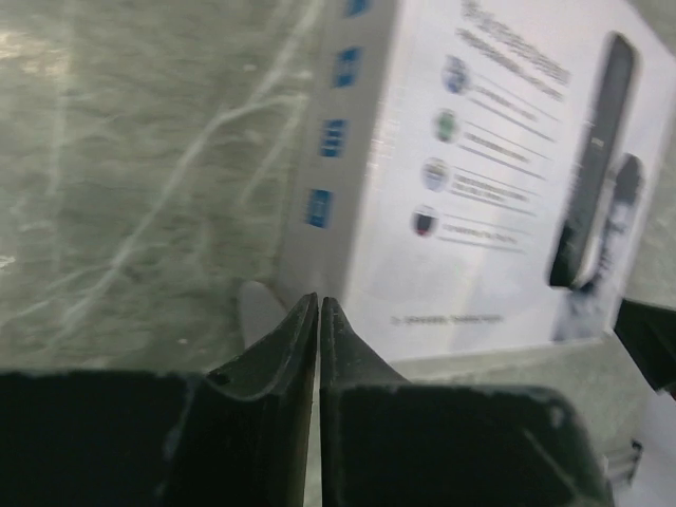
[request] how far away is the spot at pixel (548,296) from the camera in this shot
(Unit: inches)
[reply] About 9.9 inches.
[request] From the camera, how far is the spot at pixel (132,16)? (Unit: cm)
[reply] 15.0 centimetres.
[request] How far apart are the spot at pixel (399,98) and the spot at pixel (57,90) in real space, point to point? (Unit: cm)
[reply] Approximately 12.2 centimetres.
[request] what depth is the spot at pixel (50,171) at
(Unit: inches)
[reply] About 5.8 inches from the camera.
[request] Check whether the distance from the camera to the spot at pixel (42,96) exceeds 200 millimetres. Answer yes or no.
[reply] No.
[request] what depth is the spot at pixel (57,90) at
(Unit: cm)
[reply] Its depth is about 14.2 centimetres.
